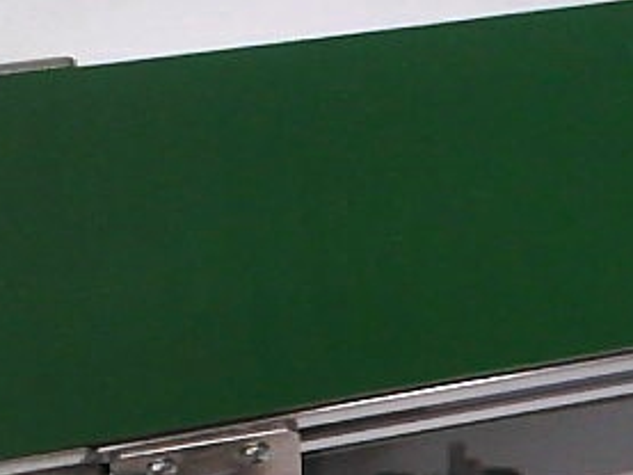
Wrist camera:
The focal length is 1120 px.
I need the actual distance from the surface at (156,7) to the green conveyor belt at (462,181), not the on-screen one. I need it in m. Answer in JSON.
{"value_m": 0.227}
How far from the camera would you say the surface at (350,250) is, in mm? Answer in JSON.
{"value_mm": 337}
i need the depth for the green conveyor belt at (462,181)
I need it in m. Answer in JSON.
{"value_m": 0.353}
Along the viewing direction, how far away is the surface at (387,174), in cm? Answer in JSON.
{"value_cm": 35.7}
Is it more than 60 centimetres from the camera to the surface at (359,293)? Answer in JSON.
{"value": false}
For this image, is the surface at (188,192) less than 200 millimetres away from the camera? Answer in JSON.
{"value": false}
